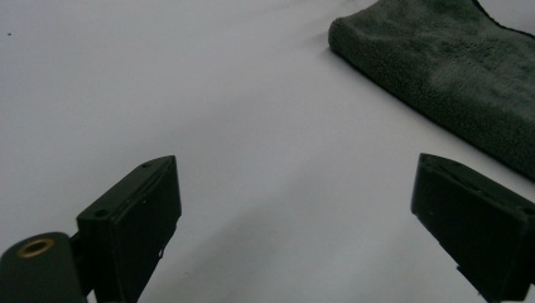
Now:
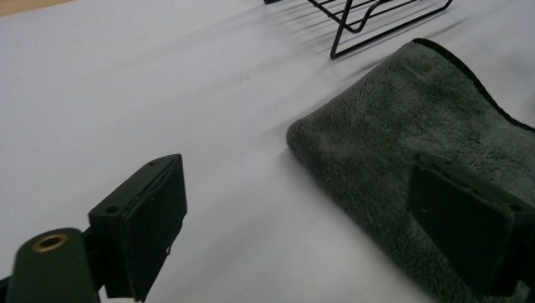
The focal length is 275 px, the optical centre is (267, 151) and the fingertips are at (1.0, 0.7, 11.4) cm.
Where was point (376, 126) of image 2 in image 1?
[397, 26]
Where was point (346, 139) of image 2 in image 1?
[374, 32]
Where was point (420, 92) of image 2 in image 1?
[428, 7]
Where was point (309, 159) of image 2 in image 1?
[350, 43]
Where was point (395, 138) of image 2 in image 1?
[412, 32]
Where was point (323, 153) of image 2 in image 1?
[360, 36]
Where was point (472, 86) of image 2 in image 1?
[469, 0]
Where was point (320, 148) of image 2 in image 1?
[357, 36]
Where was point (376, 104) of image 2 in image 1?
[394, 13]
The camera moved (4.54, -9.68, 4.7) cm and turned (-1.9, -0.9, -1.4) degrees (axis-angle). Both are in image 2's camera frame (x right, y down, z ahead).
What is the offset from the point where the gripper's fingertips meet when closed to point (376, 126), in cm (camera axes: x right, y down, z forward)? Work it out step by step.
In image 1: (397, 26)
Lens distortion: small
Without the rotation = (397, 26) rotated by (1.9, 0.9, 1.4) degrees = (408, 17)
Disparity in y = 17 − 126 = -109 px
Pixels from centre = 17 − 151 = -134 px
Depth = (focal length × move down − pixels from centre × move ahead) / disparity = (275 × (-9.68) − (-134) × 4.7) / (-109) = (-2662 − (-629.8)) / (-109) = -2032.2 / (-109) = 18.6 cm
Right of the camera = (x − centre x) × depth / focal length = (376 − 267) × 18.6 / 275 = 7.4 cm
Down from the camera = (y − centre y) × depth / focal length = (126 − 151) × 18.6 / 275 = -1.7 cm
Offset = (right, down, depth) − fingertips = (7.4, -1.7, 18.6) − (1.0, 0.7, 11.4) = (6.4, -2.4, 7.2) cm
Between the fingers? no
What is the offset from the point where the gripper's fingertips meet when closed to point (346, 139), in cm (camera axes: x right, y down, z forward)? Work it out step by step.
In image 1: (374, 32)
Lens distortion: small
Without the rotation = (374, 32) rotated by (1.9, 0.9, 1.4) degrees = (384, 23)
Disparity in y = 23 − 139 = -116 px
Pixels from centre = 23 − 151 = -128 px
Depth = (focal length × move down − pixels from centre × move ahead) / disparity = (275 × (-9.68) − (-128) × 4.7) / (-116) = (-2662 − (-601.6)) / (-116) = -2060.4 / (-116) = 17.8 cm
Right of the camera = (x − centre x) × depth / focal length = (346 − 267) × 17.8 / 275 = 5.1 cm
Down from the camera = (y − centre y) × depth / focal length = (139 − 151) × 17.8 / 275 = -0.8 cm
Offset = (right, down, depth) − fingertips = (5.1, -0.8, 17.8) − (1.0, 0.7, 11.4) = (4.1, -1.5, 6.4) cm
Between the fingers? no
